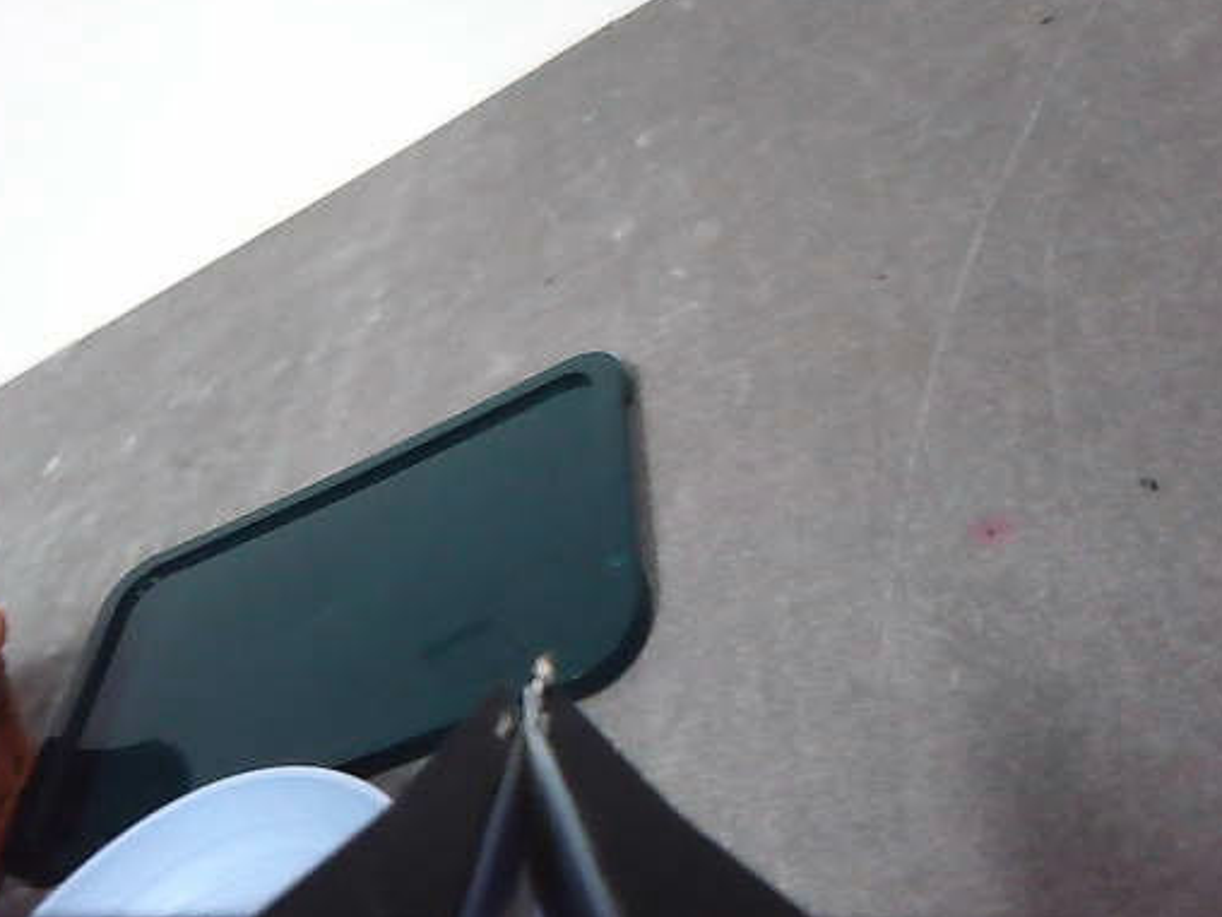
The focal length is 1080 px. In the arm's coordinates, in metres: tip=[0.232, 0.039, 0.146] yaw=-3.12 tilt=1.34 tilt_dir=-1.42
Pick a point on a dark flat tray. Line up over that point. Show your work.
Dark flat tray: at (374, 590)
Where the gripper would land: below the image
Offset right in the image ~ -0.125 m
Offset up in the image ~ 0.215 m
Image right, in the arm's axes = (cos(yaw), sin(yaw)) = (cos(-3.12), sin(-3.12)) = (-1.000, -0.022)
Image up, in the arm's axes = (-sin(yaw), cos(yaw)) = (0.022, -1.000)
Move = offset right * image right + offset up * image up = -0.125 * (-1.000, -0.022) + 0.215 * (0.022, -1.000) = (0.130, -0.212) m
New position = tip + move = (0.232, 0.039) + (0.130, -0.212) = (0.362, -0.173) m
Distance to move = sqrt(0.130**2 + (-0.212)**2) = 0.249 m
Lined up before moving (within 0.02 m)? 0.249 >= 0.02, so no
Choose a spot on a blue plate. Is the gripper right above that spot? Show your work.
Blue plate: at (220, 853)
Where the gripper would land: below the image
Offset right in the image ~ -0.166 m
Offset up in the image ~ 0.117 m
Image right, in the arm's axes = (cos(yaw), sin(yaw)) = (cos(-3.12), sin(-3.12)) = (-1.000, -0.022)
Image up, in the arm's axes = (-sin(yaw), cos(yaw)) = (0.022, -1.000)
Move = offset right * image right + offset up * image up = -0.166 * (-1.000, -0.022) + 0.117 * (0.022, -1.000) = (0.169, -0.113) m
New position = tip + move = (0.232, 0.039) + (0.169, -0.113) = (0.401, -0.074) m
Distance to move = sqrt(0.169**2 + (-0.113)**2) = 0.203 m
Lined up (within 0.02 m)? 0.203 >= 0.02, so no
